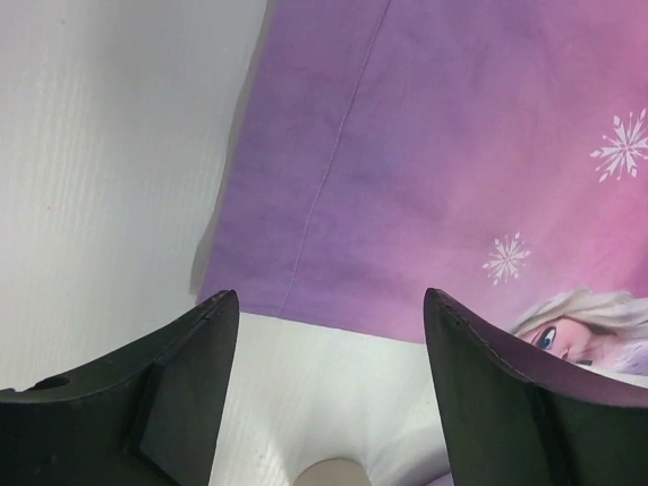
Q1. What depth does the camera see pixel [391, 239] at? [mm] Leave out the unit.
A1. 261

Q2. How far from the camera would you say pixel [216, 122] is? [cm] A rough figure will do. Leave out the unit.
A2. 22

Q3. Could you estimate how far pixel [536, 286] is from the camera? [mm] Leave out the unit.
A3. 300

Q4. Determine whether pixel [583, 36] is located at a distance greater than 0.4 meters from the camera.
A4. No.

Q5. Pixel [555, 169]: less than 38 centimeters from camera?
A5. Yes.

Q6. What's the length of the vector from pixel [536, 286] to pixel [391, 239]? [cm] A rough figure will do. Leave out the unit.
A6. 12

